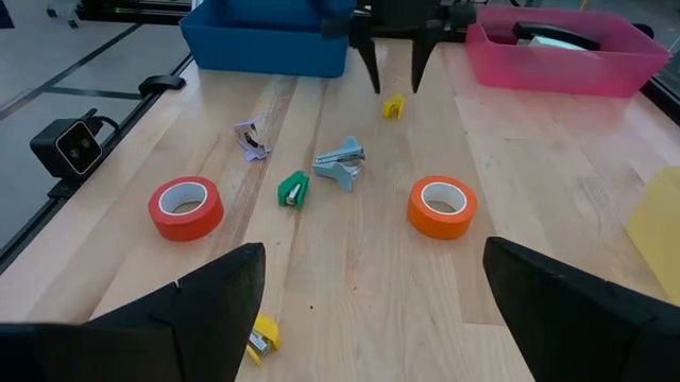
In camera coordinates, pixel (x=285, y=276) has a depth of 28.5 centimetres.
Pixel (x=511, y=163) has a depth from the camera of 39.9 centimetres.
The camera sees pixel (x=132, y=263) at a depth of 28.8 centimetres.
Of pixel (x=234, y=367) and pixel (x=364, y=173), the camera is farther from pixel (x=364, y=173).
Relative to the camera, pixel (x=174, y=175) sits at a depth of 36.7 centimetres.
